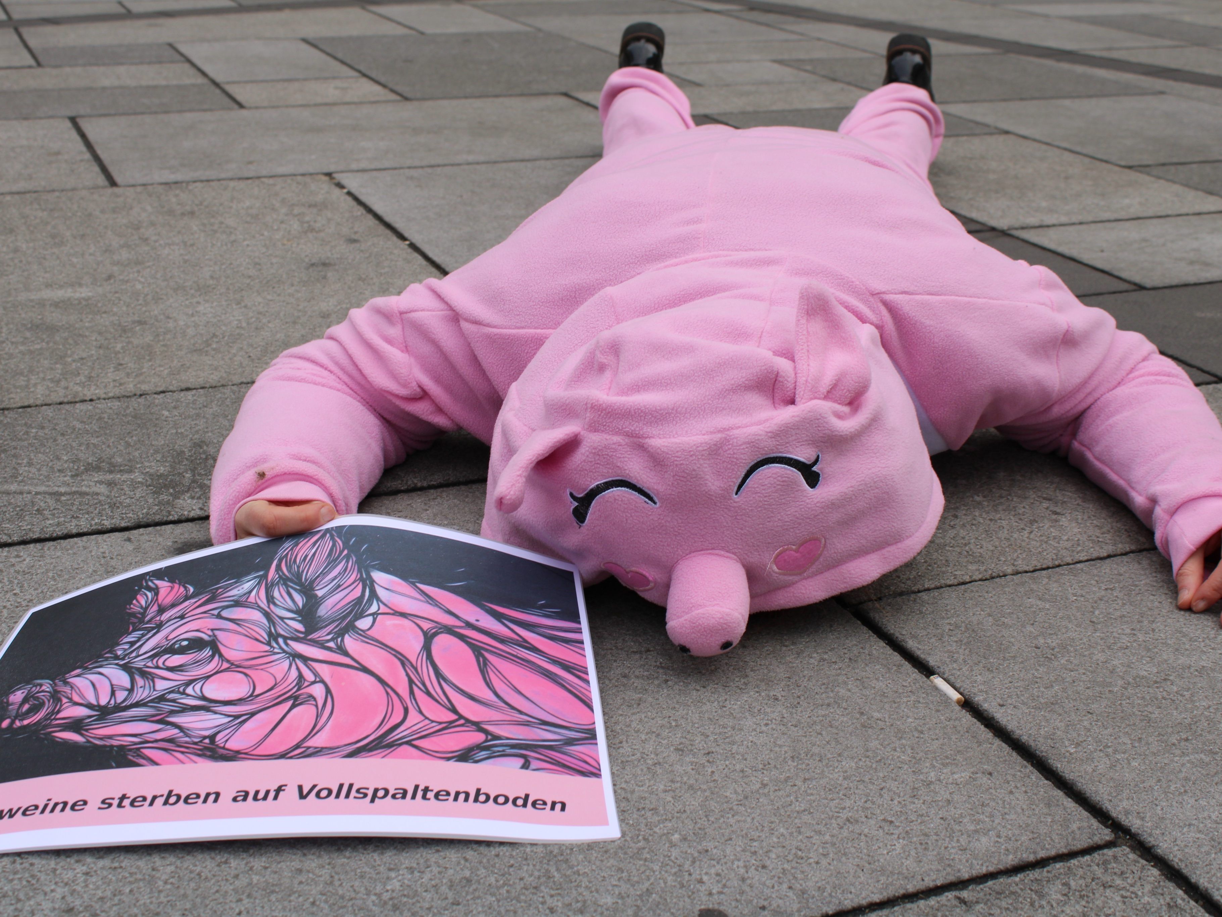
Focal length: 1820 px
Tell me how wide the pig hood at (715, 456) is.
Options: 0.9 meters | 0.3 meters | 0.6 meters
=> 0.3 meters
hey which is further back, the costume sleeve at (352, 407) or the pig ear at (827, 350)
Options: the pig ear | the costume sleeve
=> the costume sleeve
